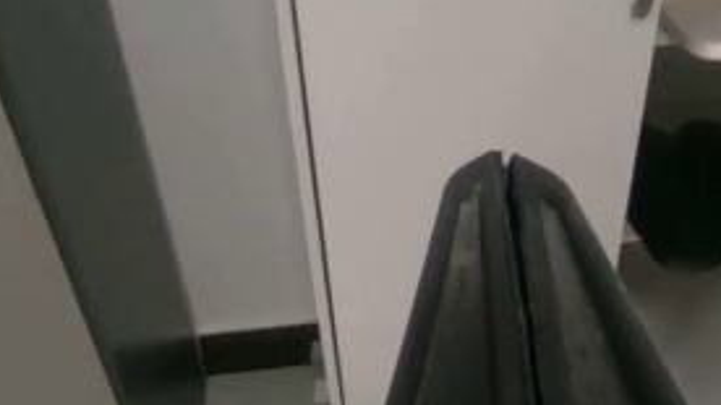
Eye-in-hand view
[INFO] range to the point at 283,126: 80 centimetres
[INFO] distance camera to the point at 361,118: 52 centimetres
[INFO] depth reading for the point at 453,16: 48 centimetres
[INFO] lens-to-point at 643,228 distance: 66 centimetres
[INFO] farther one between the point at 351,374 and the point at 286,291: The point at 286,291
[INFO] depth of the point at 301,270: 90 centimetres
